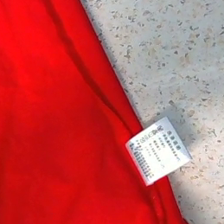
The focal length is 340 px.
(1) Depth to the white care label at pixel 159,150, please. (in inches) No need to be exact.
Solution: I'd estimate 8 in.
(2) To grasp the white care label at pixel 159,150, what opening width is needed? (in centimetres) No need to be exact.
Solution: 3 cm, roughly.
